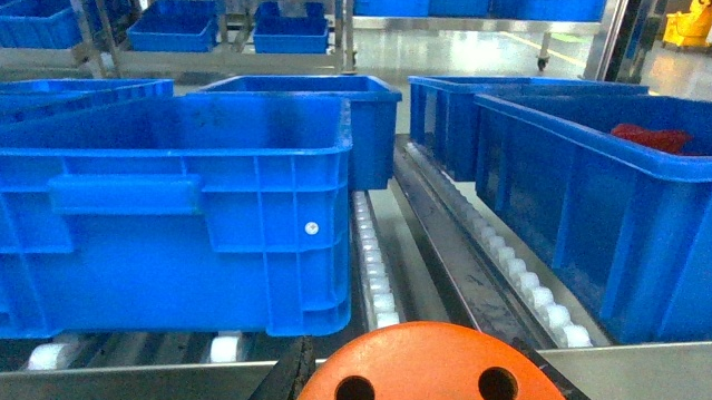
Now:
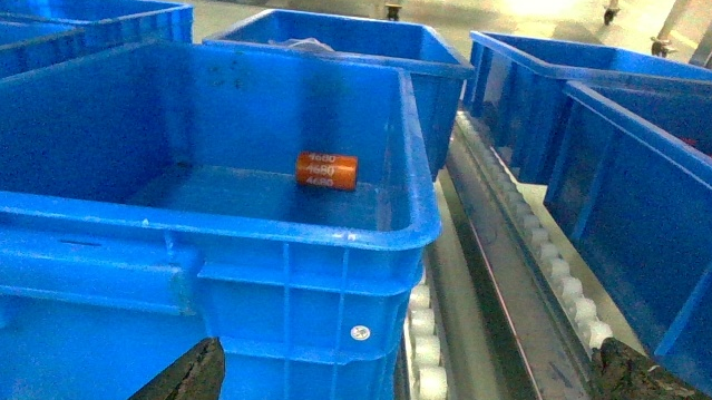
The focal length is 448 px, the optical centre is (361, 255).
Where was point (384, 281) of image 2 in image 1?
[321, 182]
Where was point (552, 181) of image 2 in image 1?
[477, 174]
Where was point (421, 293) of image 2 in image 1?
[374, 254]
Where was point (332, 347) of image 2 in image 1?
[294, 240]
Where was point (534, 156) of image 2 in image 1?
[462, 160]
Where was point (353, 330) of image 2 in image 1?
[306, 226]
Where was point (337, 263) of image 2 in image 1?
[289, 173]
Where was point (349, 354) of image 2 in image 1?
[306, 246]
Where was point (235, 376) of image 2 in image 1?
[231, 276]
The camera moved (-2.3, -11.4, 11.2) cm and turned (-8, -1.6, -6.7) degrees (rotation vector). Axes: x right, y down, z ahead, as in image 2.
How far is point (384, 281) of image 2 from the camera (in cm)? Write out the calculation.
In image 1: (321, 182)
Lens distortion: small
Corrected for the turn = (321, 182) rotated by (8, 1.6, 6.7) degrees = (345, 113)
Shift in y = 113 - 281 = -168 px
Pixels from centre = 113 - 255 = -142 px
Depth = (focal length · move down - pixels from centre · move ahead) / shift = (448 · (-11.4) - (-142) · 11.2) / (-168) = (-5107.2 - (-1590.4)) / (-168) = -3516.8 / (-168) = 20.9 cm
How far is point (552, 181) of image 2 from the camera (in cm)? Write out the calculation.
In image 1: (477, 174)
Lens distortion: small
Corrected for the turn = (477, 174) rotated by (8, 1.6, 6.7) degrees = (507, 122)
Shift in y = 122 - 181 = -59 px
Pixels from centre = 122 - 255 = -133 px
Depth = (focal length · move down - pixels from centre · move ahead) / shift = (448 · (-11.4) - (-133) · 11.2) / (-59) = (-5107.2 - (-1489.6)) / (-59) = -3617.6 / (-59) = 61.3 cm
